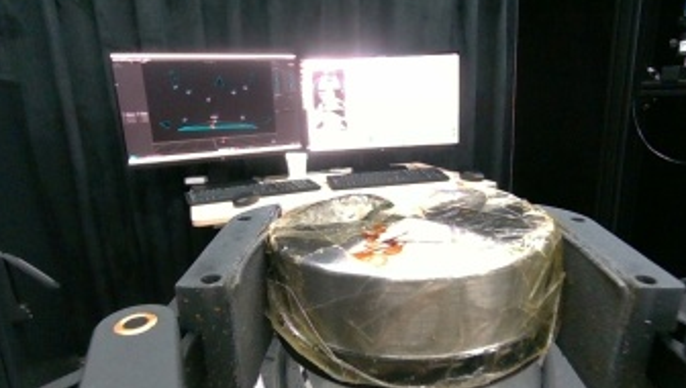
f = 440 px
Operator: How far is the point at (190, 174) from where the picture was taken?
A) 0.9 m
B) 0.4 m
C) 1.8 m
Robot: C
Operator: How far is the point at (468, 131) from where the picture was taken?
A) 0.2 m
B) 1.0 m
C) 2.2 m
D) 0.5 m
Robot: C
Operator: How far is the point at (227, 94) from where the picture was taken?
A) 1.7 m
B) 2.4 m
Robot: A
